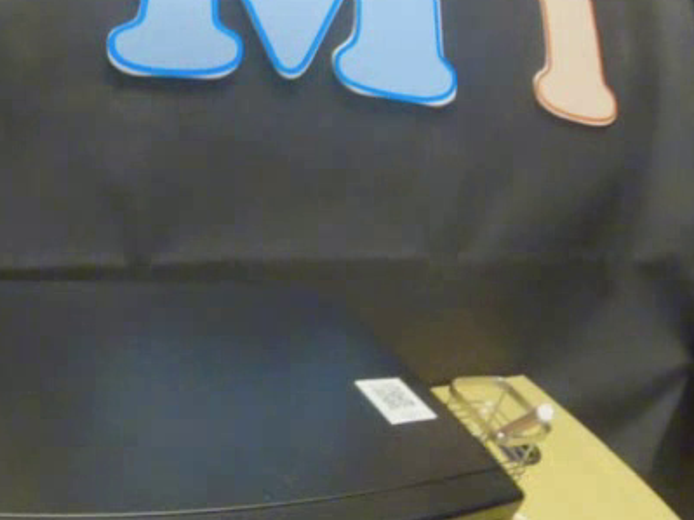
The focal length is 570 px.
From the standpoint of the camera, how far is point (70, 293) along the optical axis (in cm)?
30.6

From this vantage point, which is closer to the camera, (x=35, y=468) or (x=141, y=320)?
(x=35, y=468)

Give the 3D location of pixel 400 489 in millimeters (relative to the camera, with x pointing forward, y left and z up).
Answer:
(208, -30, -99)

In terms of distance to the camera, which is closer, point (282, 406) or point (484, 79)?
point (282, 406)

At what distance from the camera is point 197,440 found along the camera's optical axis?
0.664 ft

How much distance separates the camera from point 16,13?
1.082ft

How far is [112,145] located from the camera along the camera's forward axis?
0.400m

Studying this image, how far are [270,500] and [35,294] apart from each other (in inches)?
8.27

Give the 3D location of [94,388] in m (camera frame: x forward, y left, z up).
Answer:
(0.217, 0.107, -0.065)

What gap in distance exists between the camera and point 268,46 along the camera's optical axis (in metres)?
0.440

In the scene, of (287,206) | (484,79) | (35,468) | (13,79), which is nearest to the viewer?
(35,468)

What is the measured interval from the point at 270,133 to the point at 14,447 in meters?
0.365

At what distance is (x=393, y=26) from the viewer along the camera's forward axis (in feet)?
1.635

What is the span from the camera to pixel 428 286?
0.612 metres

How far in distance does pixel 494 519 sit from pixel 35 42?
0.448 meters

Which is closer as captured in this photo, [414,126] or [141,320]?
[141,320]

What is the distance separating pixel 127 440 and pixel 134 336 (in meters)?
0.094

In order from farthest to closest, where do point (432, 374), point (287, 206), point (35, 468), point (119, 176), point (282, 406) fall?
point (432, 374), point (287, 206), point (119, 176), point (282, 406), point (35, 468)

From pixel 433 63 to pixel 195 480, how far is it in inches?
19.22

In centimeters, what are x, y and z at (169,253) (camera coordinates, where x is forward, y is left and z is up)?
(45.3, 14.9, 0.7)

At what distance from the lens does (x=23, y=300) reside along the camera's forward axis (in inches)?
11.14

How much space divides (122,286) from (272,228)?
0.607ft

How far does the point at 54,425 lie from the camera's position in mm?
184
